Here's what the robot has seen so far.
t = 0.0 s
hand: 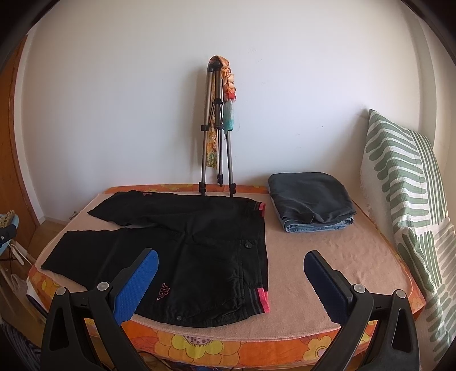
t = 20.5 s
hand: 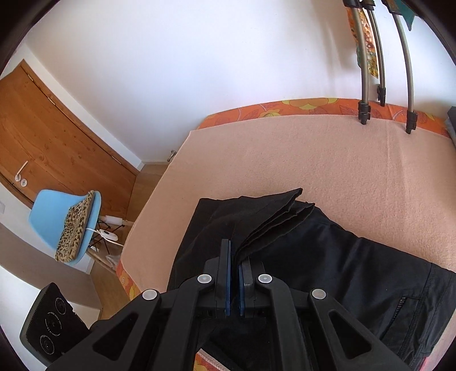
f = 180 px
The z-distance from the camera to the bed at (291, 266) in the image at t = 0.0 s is 0.357 m.
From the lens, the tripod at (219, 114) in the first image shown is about 0.545 m away.
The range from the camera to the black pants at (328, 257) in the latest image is 0.172 m.
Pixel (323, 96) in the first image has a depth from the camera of 0.540 m.
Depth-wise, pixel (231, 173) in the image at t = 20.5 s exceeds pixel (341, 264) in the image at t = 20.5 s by 0.199 m.
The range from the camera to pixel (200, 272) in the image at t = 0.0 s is 0.340 m.
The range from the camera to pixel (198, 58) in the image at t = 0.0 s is 0.500 m.
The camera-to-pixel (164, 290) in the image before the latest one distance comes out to 0.291 m.
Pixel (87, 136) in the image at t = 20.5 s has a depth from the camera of 1.118 m.
